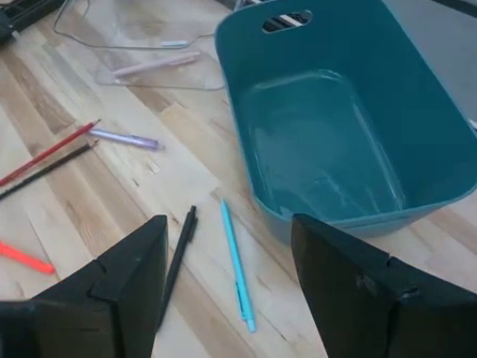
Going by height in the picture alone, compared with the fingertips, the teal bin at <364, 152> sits higher.
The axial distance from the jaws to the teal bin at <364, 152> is 295 mm.
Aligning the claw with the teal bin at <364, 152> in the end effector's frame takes 189 mm right and 73 mm down.
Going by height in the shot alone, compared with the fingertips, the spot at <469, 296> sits lower.
